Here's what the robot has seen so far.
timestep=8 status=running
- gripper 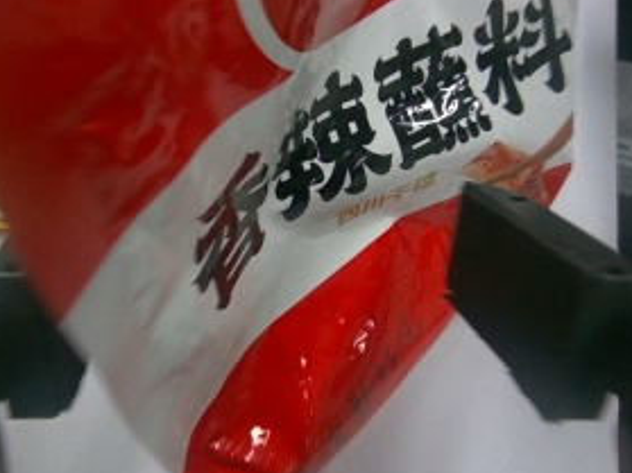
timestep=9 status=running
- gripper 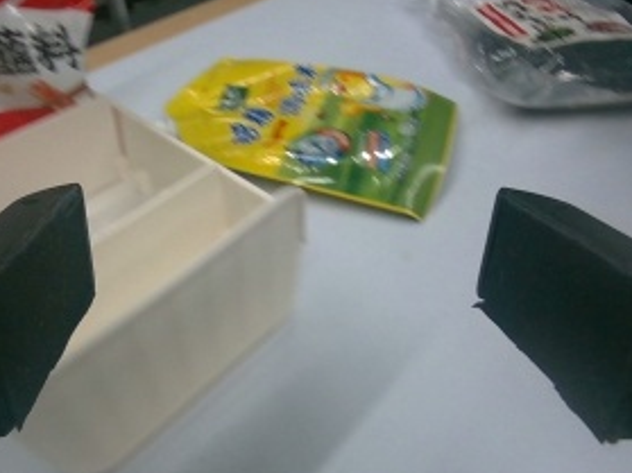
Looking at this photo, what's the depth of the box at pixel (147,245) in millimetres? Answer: About 220 millimeters from the camera.
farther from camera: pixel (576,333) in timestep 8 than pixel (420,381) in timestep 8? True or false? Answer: false
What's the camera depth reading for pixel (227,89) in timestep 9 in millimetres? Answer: It's roughly 375 millimeters from the lens.
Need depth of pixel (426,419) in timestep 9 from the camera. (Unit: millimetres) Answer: 212 millimeters, roughly.
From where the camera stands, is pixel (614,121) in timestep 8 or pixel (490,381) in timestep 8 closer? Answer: Pixel (490,381) in timestep 8, it seems.
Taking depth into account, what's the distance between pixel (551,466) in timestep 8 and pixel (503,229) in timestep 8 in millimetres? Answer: Approximately 104 millimeters.
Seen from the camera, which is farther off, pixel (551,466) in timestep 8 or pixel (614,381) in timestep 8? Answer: Pixel (551,466) in timestep 8, it's more distant.
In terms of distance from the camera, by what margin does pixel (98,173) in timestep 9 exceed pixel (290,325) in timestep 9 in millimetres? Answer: About 54 millimeters further away.
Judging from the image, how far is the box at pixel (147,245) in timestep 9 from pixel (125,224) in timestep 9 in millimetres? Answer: Around 18 millimeters.
